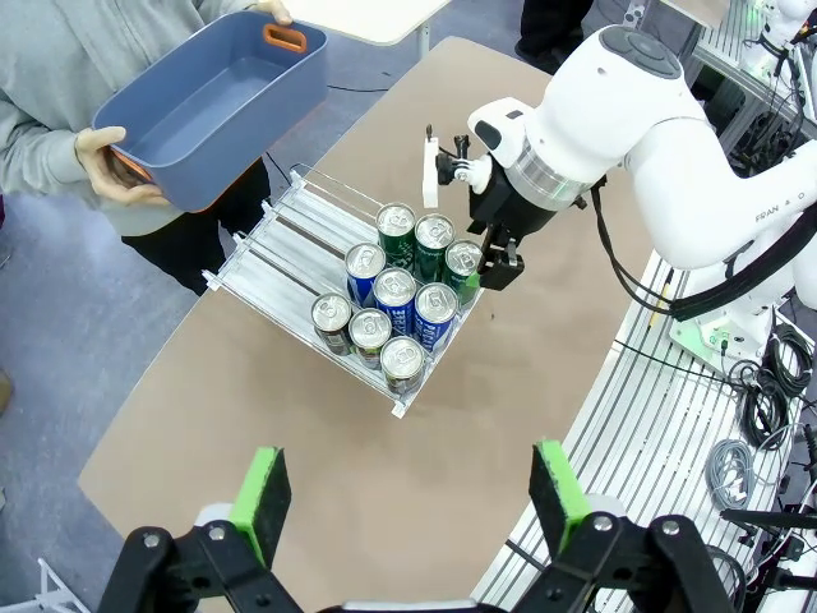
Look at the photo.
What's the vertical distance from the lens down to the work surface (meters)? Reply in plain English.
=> The lens's height over the work surface is 0.649 m.
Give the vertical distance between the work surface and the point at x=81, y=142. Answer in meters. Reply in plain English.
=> Relative to the work surface, the height of the point at x=81, y=142 is 0.334 m.
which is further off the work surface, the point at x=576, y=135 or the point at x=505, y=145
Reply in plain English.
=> Of the point at x=576, y=135 and the point at x=505, y=145, the point at x=576, y=135 is higher.
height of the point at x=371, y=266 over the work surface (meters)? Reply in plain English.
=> Relative to the work surface, the height of the point at x=371, y=266 is 0.138 m.
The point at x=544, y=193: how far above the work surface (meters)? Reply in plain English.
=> Relative to the work surface, the height of the point at x=544, y=193 is 0.319 m.
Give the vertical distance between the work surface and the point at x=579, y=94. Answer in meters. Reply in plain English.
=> The point at x=579, y=94 is 0.420 m above the work surface.
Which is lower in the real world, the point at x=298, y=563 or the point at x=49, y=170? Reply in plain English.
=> Of the point at x=298, y=563 and the point at x=49, y=170, the point at x=298, y=563 is lower.
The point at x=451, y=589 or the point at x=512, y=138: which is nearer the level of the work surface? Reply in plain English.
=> The one that's lower is the point at x=451, y=589.
